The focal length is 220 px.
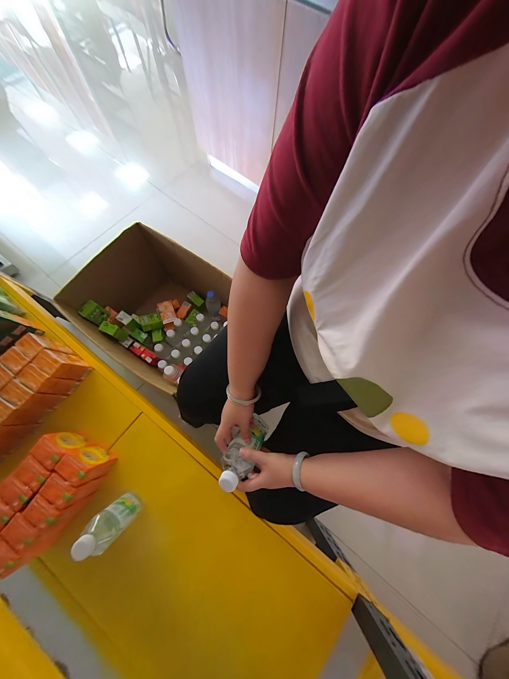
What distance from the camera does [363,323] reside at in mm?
188

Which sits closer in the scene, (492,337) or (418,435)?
(492,337)

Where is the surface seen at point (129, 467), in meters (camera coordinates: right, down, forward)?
(-0.338, 0.344, 0.583)

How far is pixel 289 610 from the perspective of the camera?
46.4 centimetres

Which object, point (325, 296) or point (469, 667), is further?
point (469, 667)

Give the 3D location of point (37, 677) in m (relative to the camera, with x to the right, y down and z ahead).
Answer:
(-0.112, 0.174, 0.111)

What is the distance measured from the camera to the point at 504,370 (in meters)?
0.134

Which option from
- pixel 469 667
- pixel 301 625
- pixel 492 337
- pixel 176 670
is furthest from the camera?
pixel 469 667

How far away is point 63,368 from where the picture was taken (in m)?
0.542

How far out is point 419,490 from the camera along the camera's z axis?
10.18 inches

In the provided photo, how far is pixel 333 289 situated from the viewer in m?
0.207

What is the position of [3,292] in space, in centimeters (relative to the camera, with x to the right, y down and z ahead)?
(-79.3, -14.9, 68.4)

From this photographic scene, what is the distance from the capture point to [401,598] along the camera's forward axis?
913 millimetres

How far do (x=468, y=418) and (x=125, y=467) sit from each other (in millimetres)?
714

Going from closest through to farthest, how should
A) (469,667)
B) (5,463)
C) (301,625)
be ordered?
(301,625), (5,463), (469,667)

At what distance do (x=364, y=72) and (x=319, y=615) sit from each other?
2.735 ft

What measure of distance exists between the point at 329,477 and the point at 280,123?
134.0 centimetres

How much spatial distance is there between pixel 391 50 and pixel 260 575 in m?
0.788

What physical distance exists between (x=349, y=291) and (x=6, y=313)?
85.9cm

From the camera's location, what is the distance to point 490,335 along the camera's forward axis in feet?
0.455

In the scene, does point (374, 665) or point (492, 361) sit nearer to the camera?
point (492, 361)

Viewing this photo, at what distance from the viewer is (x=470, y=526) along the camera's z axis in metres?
0.220

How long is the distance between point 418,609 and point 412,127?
1.553m
